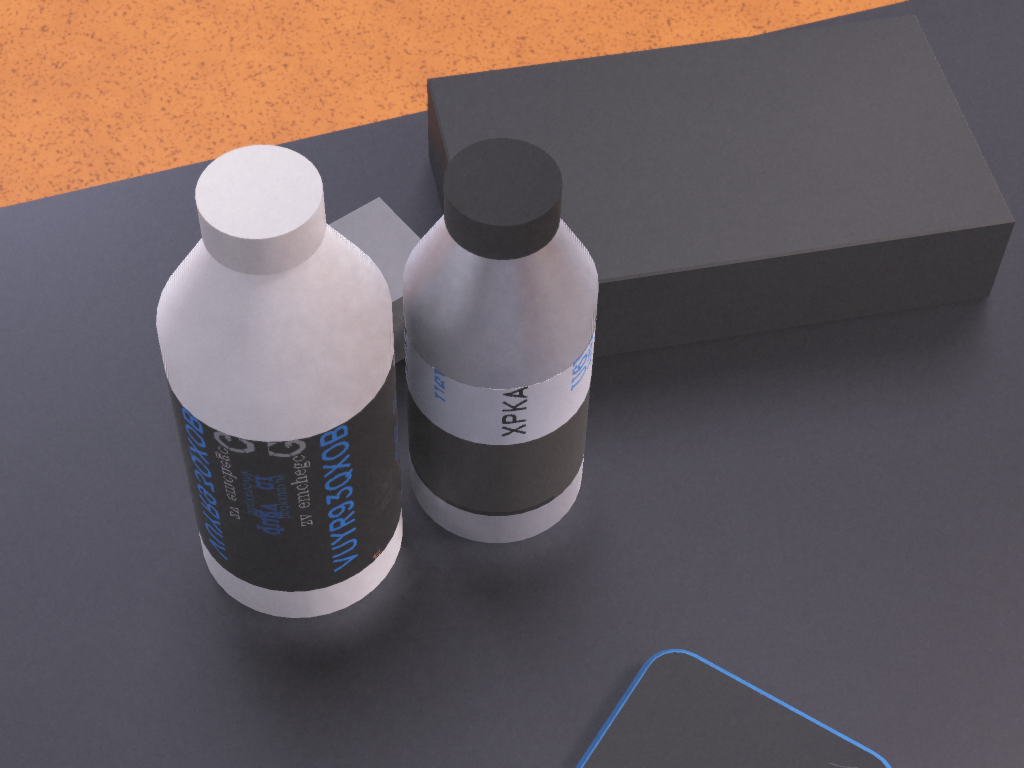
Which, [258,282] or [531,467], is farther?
[531,467]

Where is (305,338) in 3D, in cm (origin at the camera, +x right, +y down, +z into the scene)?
(-5.0, -1.1, 46.3)

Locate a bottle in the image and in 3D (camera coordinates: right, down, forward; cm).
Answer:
(499, 348), at (-0.3, -0.9, 49.4)

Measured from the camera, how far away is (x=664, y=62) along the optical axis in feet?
2.087

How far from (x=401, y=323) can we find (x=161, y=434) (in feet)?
0.268

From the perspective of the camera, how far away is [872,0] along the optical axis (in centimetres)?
181.4

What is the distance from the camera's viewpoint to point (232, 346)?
463 mm

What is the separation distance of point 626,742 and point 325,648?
0.091m

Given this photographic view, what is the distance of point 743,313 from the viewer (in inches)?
23.89

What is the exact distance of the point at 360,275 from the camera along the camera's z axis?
47.7 cm

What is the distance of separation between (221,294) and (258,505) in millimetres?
70

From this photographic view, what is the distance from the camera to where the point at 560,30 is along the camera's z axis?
1781mm

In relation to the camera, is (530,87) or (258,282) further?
(530,87)

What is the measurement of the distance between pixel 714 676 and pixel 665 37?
131.1 cm

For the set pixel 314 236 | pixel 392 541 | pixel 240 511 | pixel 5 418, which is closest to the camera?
pixel 314 236

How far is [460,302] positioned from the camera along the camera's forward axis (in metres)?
0.491

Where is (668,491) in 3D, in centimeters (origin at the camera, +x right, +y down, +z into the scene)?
(4.8, 3.3, 58.0)

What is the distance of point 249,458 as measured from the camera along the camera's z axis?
487 millimetres
